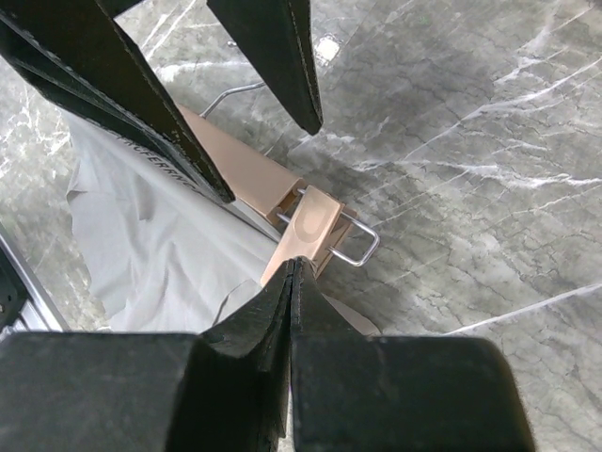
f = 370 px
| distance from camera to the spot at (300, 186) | 19 centimetres. |
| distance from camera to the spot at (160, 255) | 30 centimetres. |
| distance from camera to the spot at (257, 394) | 5 centimetres. |
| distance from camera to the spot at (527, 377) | 20 centimetres. |
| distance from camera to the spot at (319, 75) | 24 centimetres. |
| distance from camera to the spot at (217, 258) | 28 centimetres. |
